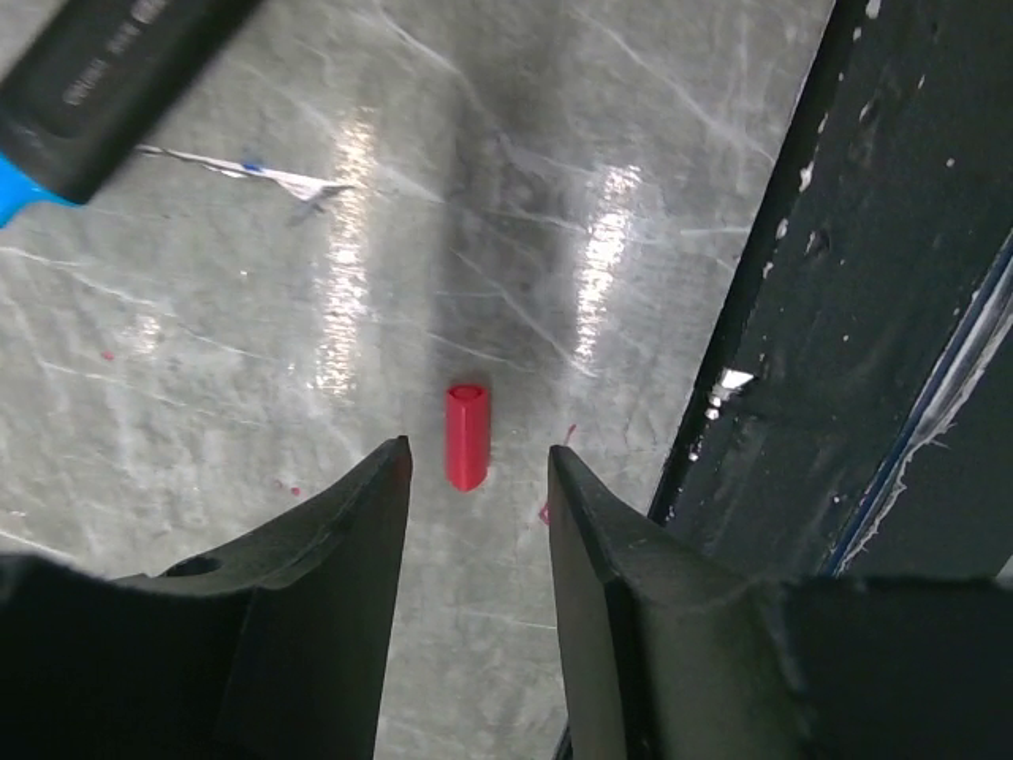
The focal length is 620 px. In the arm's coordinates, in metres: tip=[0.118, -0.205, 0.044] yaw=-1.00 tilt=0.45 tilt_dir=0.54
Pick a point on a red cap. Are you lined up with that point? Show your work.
Red cap: pixel (466, 437)
Where the gripper would land: (483, 398)
Error right in the picture: about -0.004 m
Error up in the picture: about -0.013 m
Picture right, in the arm's axes = (cos(yaw), sin(yaw)) = (cos(-1.00), sin(-1.00)) = (0.540, -0.841)
Picture up, in the arm's axes = (-sin(yaw), cos(yaw)) = (0.841, 0.540)
Move = error right * picture right + error up * picture up = -0.004 * (0.540, -0.841) + (-0.013) * (0.841, 0.540) = (-0.013, -0.004) m
Target = tip + move = (0.118, -0.205) + (-0.013, -0.004) = (0.105, -0.209) m
Length of the move = sqrt((-0.013)^2 + (-0.004)^2) = 0.014 m
Lined up (within 0.02 m)? 0.014 < 0.02, so yes
